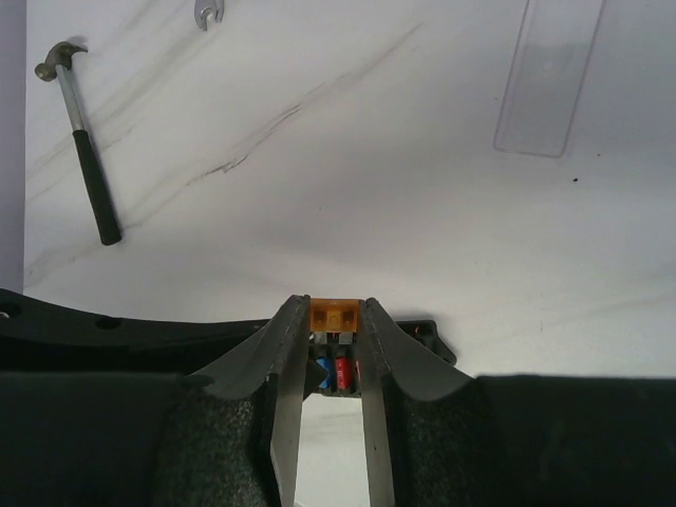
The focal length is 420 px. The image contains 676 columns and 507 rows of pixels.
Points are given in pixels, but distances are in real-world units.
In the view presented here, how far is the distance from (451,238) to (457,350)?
2.82 inches

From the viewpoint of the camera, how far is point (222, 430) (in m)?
0.043

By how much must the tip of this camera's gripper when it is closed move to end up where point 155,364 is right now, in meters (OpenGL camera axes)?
(-0.067, -0.025, -0.013)

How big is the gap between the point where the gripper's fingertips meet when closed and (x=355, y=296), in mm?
153

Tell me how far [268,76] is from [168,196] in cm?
15.8

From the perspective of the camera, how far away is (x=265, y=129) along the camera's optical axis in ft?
1.097

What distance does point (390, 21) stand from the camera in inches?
10.78

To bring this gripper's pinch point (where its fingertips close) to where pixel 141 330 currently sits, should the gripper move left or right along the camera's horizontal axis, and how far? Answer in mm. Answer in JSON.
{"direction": "left", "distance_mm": 75}

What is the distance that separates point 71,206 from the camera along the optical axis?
0.502m

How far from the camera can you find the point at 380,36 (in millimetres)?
278

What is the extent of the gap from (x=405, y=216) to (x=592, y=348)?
133 mm

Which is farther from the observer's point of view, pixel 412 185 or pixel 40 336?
pixel 412 185

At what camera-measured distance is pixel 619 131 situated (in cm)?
21.4

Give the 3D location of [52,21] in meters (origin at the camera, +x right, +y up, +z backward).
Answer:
(-0.350, 0.284, -0.498)

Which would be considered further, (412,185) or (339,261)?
(339,261)

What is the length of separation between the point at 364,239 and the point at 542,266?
115mm

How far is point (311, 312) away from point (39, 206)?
0.570 meters

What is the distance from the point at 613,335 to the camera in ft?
0.725

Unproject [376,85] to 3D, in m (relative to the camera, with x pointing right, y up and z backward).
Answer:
(0.024, 0.117, -0.282)

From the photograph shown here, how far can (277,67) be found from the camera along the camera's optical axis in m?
0.325

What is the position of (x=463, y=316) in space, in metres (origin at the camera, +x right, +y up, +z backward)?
(0.077, -0.038, -0.261)

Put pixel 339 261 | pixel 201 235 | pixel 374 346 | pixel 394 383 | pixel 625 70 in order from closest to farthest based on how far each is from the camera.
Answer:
pixel 394 383 → pixel 374 346 → pixel 625 70 → pixel 339 261 → pixel 201 235

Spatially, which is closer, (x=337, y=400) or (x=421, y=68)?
(x=421, y=68)

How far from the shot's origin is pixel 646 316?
21.3 centimetres

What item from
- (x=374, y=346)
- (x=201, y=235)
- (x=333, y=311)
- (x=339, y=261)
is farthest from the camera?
(x=201, y=235)

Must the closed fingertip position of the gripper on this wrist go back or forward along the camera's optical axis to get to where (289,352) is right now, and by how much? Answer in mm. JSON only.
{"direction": "back", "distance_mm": 55}

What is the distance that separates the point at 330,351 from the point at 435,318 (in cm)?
7.3
